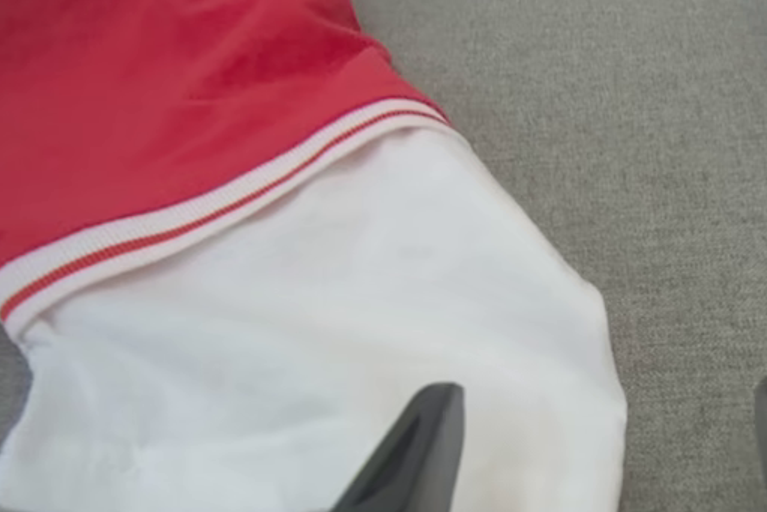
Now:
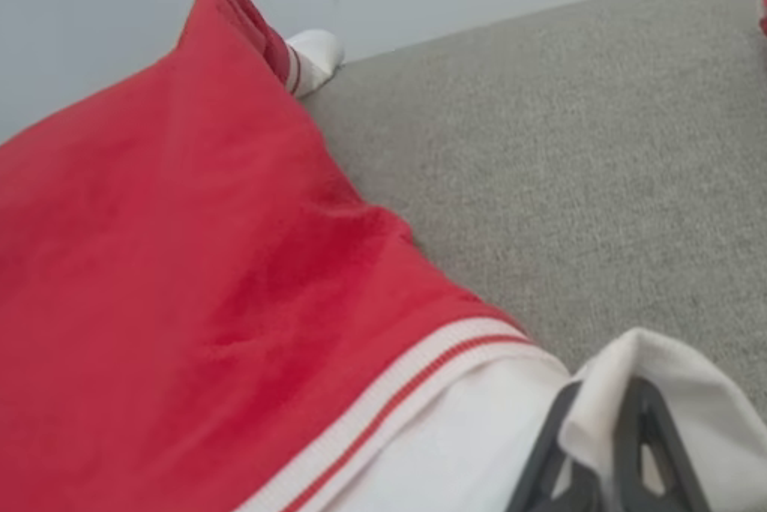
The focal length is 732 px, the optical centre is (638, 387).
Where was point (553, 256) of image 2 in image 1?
[579, 126]
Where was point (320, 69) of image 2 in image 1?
out of view
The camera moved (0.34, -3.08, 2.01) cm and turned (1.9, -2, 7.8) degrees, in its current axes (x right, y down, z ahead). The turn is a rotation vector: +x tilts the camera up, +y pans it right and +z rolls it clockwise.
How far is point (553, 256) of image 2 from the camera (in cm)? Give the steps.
In image 1: (579, 126)
Lens distortion: small
With the camera's turn undone = (579, 126) rotated by (-1.9, 2, -7.8) degrees = (572, 162)
Shift in y = 162 − 256 = -94 px
Pixels from centre = 162 − 387 = -225 px
Depth = (focal length × move down − pixels from centre × move ahead) / shift = (732 × (-3.08) − (-225) × 2.01) / (-94) = (-2254.56 − (-452.25)) / (-94) = -1802.31 / (-94) = 19.2 cm
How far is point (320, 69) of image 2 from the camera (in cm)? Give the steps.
In image 1: out of view, so can't triangulate
Depth by eye ≈ 32.8 cm
